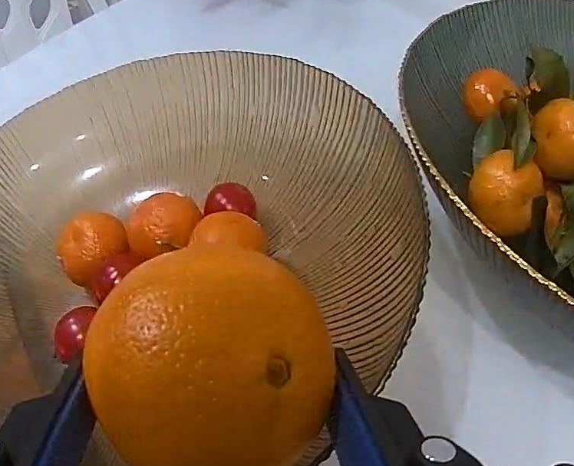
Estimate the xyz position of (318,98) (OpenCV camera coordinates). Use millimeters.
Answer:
(17, -69, 237)

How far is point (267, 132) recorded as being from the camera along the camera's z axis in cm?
26.3

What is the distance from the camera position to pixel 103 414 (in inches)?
3.65

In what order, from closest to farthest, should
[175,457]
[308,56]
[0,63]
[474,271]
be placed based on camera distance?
[175,457] < [474,271] < [308,56] < [0,63]

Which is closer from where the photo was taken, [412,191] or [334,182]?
[412,191]

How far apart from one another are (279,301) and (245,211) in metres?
0.141

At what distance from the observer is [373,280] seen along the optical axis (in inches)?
7.46

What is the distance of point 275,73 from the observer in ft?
0.823

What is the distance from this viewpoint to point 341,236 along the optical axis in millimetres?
223

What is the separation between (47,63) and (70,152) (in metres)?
0.304

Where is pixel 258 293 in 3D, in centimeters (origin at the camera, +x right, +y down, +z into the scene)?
(-0.6, 1.3, 10.2)

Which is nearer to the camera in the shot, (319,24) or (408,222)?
(408,222)

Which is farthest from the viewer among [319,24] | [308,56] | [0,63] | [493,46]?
[0,63]

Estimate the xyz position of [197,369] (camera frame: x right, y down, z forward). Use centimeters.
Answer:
(-1.7, 2.7, 9.1)

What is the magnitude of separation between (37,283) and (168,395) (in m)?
0.206

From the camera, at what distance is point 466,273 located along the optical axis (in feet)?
0.749

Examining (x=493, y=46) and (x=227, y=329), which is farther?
(x=493, y=46)

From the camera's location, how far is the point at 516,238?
0.206 m

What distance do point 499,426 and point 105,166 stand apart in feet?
0.871

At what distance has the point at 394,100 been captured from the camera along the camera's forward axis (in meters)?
0.334

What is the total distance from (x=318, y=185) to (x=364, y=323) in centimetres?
8.9

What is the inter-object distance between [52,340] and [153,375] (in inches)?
6.84

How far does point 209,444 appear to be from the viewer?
3.59 inches
